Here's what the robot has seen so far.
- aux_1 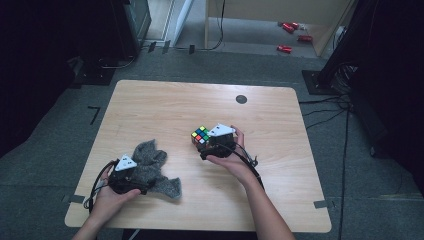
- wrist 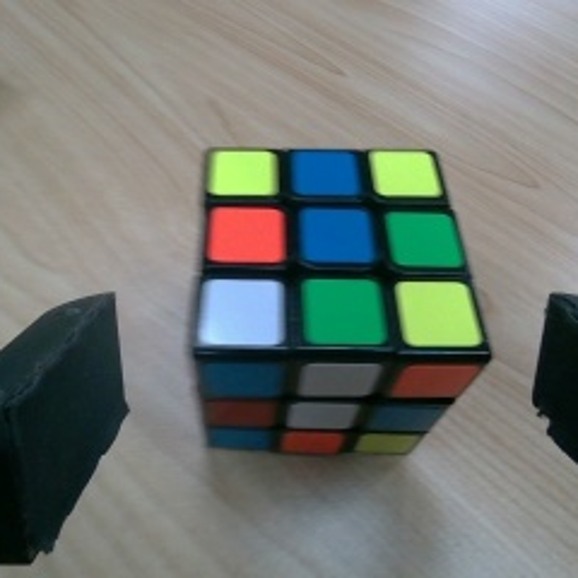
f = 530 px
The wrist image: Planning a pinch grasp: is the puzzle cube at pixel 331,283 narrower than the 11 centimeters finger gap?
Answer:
yes
